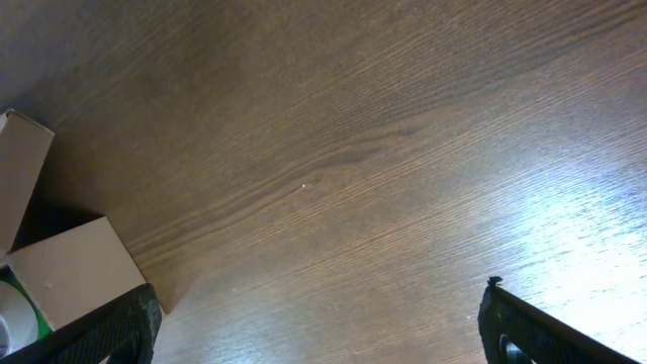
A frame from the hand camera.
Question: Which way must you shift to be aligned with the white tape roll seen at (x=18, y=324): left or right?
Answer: left

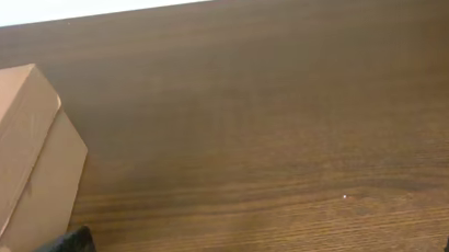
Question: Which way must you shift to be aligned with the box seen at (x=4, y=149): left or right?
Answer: left

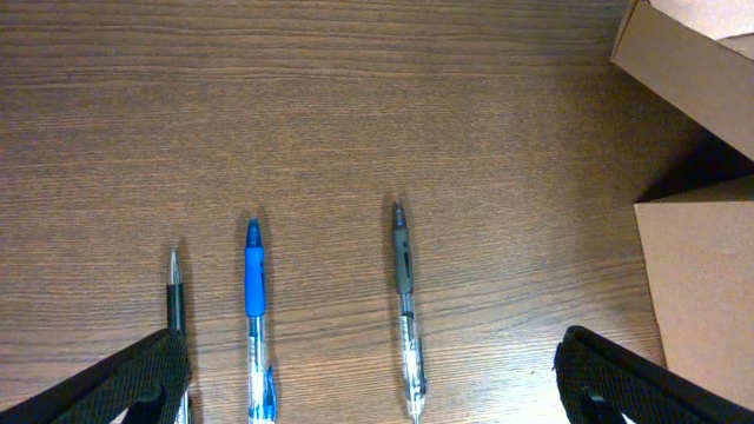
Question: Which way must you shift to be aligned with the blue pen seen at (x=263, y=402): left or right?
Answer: left

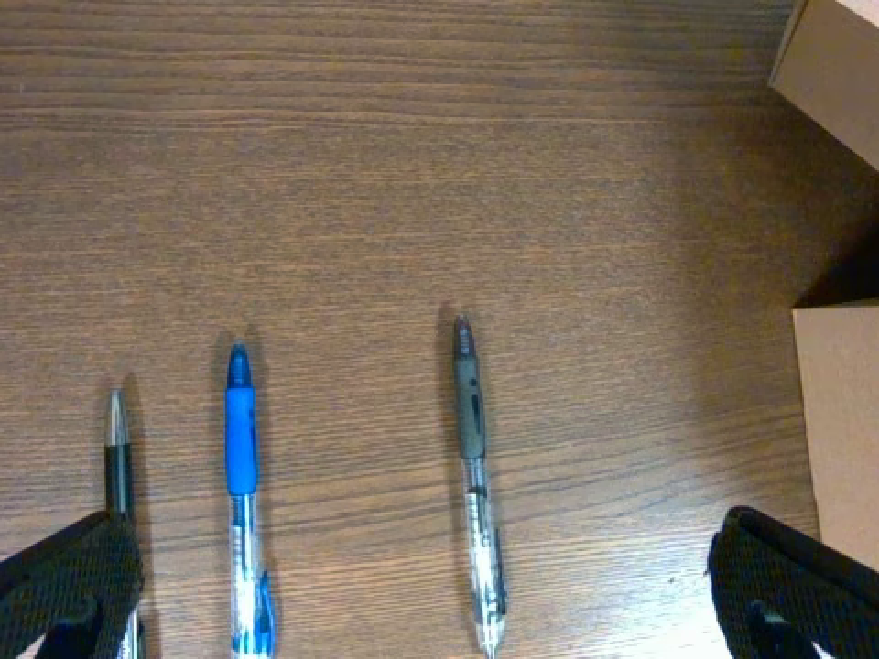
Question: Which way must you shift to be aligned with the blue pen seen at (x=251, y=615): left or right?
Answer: left

